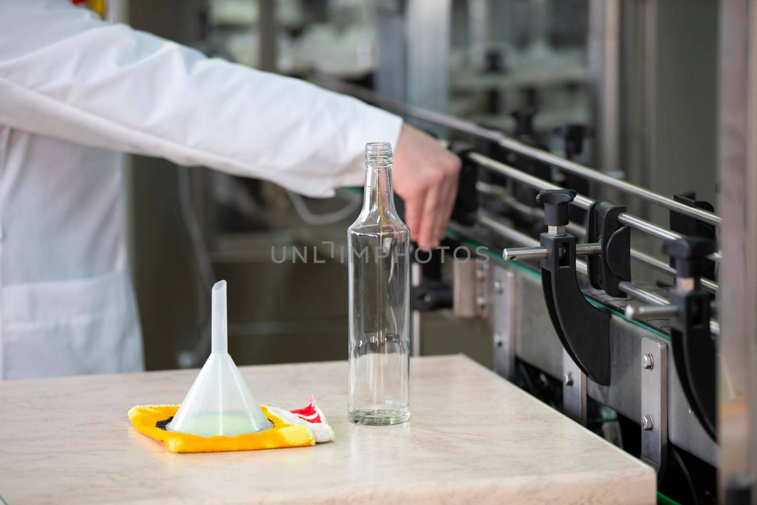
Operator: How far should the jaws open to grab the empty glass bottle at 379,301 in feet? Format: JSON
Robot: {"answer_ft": 0.2}
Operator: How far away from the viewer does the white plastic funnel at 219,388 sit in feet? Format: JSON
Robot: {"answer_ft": 4.2}
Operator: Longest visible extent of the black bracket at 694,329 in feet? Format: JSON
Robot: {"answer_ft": 0.6}
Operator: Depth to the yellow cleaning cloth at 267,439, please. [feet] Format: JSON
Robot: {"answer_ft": 4.1}
